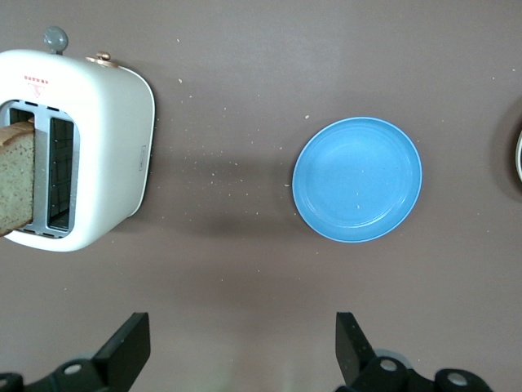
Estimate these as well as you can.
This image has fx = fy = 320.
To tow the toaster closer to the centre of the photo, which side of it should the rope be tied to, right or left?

Right.

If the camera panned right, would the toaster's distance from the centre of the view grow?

Yes.

